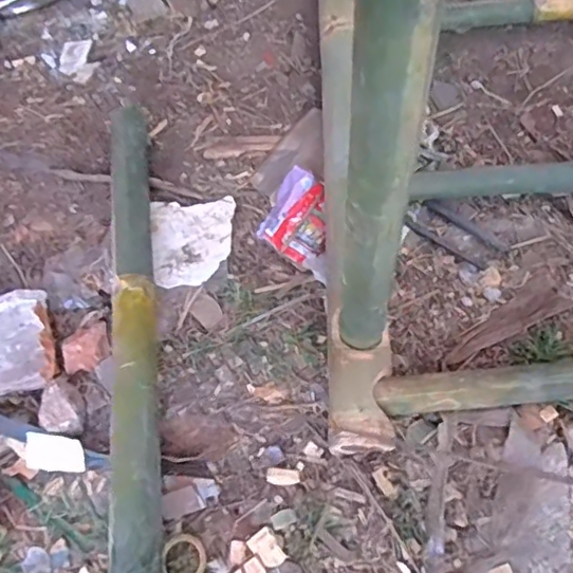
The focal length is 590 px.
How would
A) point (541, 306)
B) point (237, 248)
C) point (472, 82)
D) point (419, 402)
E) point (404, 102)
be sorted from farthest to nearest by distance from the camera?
point (472, 82), point (237, 248), point (541, 306), point (419, 402), point (404, 102)

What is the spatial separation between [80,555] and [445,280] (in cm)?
44.3

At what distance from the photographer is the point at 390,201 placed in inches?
14.34

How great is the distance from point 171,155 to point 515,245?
0.43 m

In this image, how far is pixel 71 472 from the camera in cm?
58.4

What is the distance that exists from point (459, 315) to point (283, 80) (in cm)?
39.5

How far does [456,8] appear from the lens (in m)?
0.77

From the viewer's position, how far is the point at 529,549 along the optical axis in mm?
516

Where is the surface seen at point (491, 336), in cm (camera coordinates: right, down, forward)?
(21.1, 5.2, 60.2)

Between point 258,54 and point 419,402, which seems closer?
point 419,402

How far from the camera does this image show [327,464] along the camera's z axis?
568 millimetres

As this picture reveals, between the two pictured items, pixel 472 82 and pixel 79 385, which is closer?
pixel 79 385

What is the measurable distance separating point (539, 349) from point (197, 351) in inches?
13.85

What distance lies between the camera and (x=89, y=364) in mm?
624

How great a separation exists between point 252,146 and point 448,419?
402 millimetres

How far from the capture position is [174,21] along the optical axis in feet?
2.77

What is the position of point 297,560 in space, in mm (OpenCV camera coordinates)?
(11, 242, 542)

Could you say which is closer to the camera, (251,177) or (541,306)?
(541,306)

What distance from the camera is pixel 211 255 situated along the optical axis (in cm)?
66.7

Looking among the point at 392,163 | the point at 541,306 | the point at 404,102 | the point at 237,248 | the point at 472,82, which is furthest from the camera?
the point at 472,82

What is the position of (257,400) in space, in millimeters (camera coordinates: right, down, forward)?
(-29, 113, 605)

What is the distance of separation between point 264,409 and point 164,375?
0.11 metres

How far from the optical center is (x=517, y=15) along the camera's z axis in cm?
75.4
